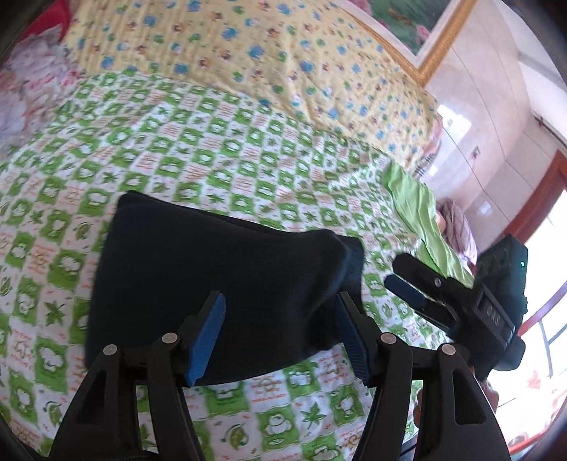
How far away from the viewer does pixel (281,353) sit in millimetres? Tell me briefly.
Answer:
Roughly 154 millimetres from the viewpoint.
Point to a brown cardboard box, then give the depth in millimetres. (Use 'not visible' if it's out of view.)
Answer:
not visible
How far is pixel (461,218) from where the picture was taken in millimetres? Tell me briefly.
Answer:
Depth: 1206 millimetres.
